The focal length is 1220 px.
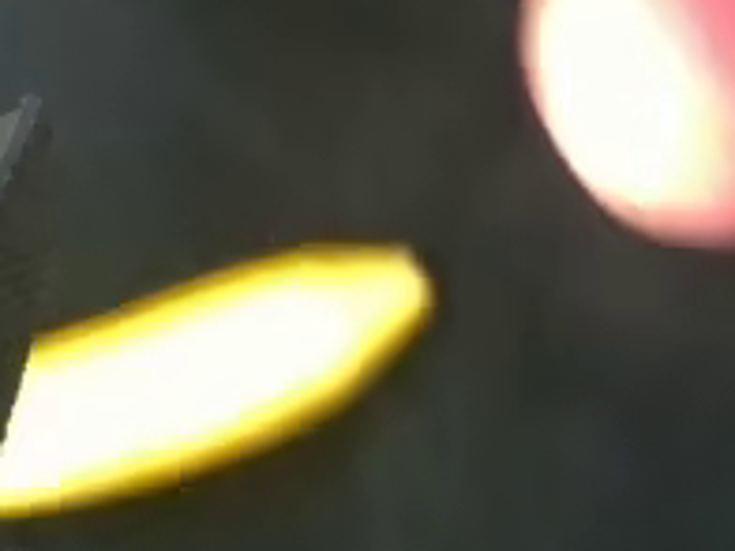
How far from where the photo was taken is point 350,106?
27.6 cm

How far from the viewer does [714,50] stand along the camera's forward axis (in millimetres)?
201

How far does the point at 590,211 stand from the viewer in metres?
0.267

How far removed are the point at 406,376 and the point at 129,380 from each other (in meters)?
0.062

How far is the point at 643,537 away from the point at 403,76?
116 millimetres

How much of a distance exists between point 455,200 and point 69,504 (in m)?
0.120

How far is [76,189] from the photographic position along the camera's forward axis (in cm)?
29.0

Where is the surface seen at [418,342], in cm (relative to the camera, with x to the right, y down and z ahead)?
(1.2, 1.5, 27.9)

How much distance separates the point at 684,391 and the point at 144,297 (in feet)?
0.413

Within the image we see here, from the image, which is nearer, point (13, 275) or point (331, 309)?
point (13, 275)

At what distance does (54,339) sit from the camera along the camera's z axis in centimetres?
29.6

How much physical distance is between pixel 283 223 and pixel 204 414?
1.92 inches

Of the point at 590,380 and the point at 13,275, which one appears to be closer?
the point at 13,275

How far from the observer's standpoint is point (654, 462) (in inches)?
10.65

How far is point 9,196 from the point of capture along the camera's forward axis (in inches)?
4.45

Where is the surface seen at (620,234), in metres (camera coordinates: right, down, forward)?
(0.056, -0.009, 0.267)

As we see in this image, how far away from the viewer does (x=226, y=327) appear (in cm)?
26.0

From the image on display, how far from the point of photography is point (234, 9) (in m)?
0.278

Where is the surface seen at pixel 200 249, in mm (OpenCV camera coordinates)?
(-39, -6, 286)

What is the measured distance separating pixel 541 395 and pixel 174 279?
0.293ft
